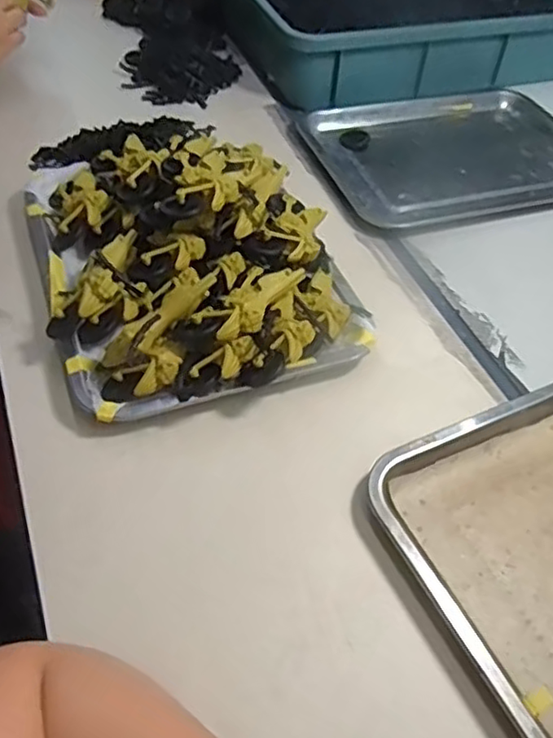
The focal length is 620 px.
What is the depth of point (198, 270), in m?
0.520
